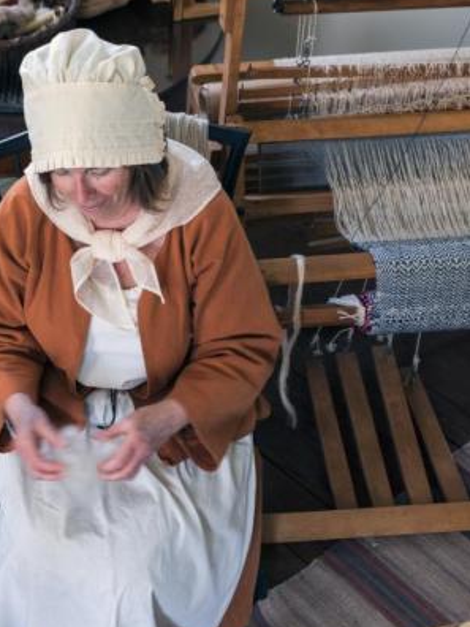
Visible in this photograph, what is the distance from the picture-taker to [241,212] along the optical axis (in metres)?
2.19

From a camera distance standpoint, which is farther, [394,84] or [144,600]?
[394,84]

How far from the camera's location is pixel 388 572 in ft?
7.98

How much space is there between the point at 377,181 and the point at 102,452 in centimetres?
81

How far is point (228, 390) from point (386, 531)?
2.57 feet

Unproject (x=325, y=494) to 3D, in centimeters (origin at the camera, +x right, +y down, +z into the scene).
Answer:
(22, 43, 259)

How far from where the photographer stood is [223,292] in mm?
1847

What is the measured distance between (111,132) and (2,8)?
3.44 feet

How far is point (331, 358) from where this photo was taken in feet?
9.60

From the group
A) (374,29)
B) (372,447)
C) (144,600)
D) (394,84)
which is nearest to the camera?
(144,600)

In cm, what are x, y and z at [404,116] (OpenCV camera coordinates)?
(33, -38, 211)

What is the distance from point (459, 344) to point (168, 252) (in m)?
1.42

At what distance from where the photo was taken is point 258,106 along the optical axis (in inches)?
83.7

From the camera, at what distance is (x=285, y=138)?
207 cm

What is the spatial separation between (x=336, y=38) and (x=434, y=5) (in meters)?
1.21

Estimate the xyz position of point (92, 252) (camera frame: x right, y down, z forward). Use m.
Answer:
(-0.24, -0.10, 1.80)

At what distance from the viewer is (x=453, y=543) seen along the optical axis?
2502 millimetres

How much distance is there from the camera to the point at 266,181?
225 centimetres

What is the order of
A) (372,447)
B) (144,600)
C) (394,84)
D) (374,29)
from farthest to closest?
(374,29) → (372,447) → (394,84) → (144,600)

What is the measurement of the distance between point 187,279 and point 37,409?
339 mm

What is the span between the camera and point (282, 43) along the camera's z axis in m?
3.38

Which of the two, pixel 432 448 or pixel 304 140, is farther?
pixel 432 448
